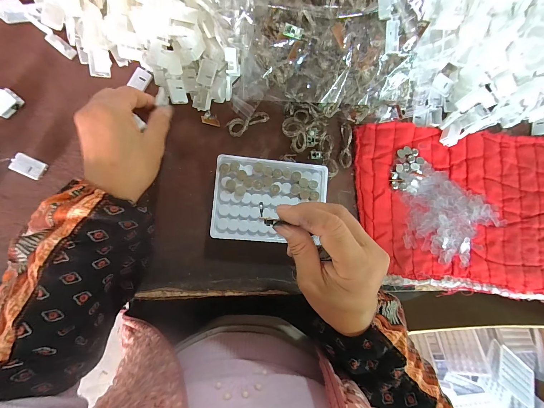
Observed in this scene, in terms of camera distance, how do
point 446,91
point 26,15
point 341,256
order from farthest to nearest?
point 446,91, point 26,15, point 341,256

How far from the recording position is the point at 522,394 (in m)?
0.64

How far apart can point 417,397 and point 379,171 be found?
0.809ft

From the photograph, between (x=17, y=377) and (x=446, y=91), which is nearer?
(x=17, y=377)

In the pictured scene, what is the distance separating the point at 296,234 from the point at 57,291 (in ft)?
0.67

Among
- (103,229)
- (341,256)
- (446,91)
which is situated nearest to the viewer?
(341,256)

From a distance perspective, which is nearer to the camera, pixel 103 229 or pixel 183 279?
pixel 103 229

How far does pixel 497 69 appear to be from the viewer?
0.35 m

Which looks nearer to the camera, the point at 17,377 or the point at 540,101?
the point at 17,377

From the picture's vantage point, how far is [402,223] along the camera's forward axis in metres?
0.35

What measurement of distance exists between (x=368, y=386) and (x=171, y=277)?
234 mm

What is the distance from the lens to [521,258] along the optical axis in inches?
14.55

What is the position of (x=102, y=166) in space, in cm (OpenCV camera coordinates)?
(-14.6, -3.3, 22.8)

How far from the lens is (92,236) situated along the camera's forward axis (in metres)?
0.22

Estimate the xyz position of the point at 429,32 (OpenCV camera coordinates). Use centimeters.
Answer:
(19.8, -21.6, 33.1)

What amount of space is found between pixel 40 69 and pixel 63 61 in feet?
0.10

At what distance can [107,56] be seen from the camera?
0.29 metres

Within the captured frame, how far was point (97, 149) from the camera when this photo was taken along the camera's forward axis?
0.746 ft

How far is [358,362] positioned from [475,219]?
0.880ft

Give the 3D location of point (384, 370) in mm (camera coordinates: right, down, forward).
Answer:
(100, 149, 235)

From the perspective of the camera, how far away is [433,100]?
363 mm

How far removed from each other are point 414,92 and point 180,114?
310 mm

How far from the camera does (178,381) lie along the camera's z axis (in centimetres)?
25.1
